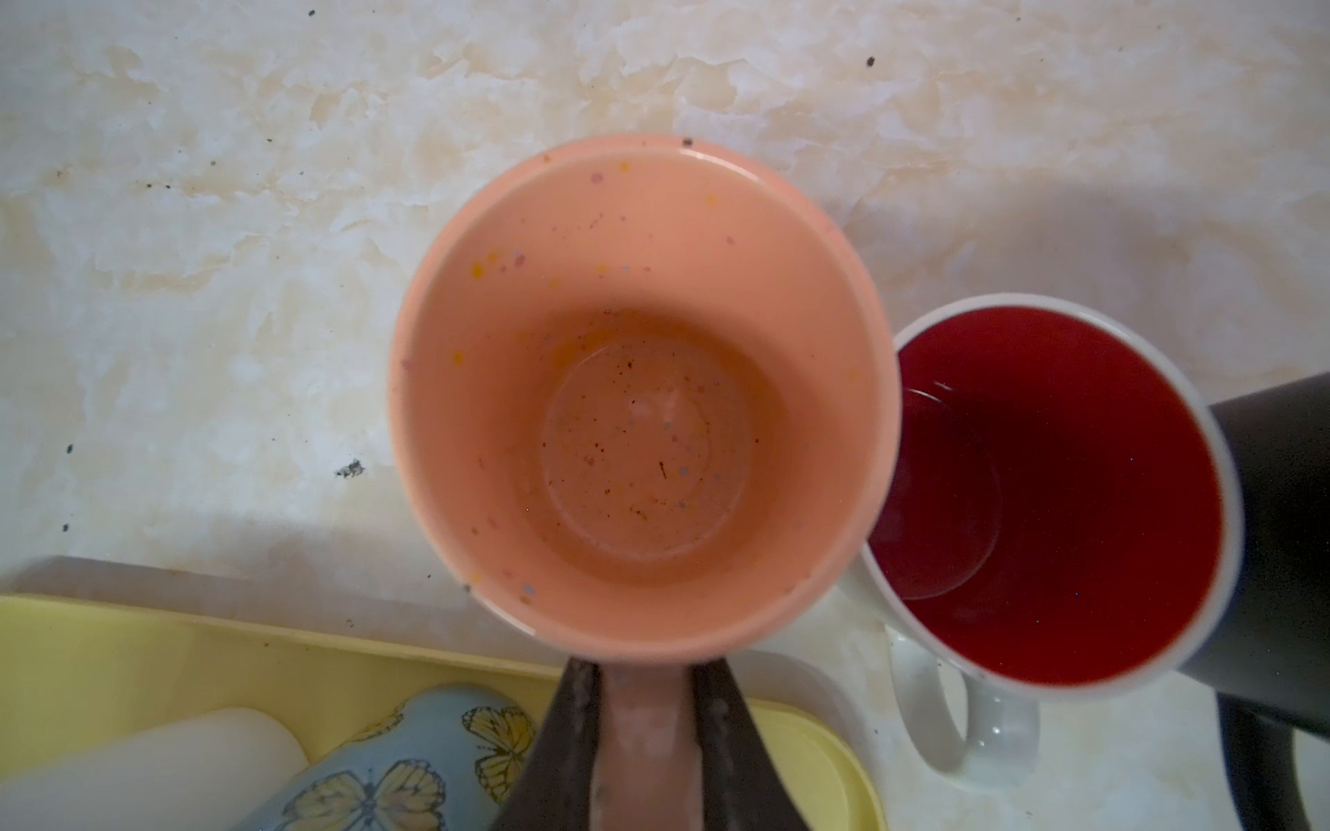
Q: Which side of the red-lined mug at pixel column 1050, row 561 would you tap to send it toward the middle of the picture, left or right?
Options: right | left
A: right
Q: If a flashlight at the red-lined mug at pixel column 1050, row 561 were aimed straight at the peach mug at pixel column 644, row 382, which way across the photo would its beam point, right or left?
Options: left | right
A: left
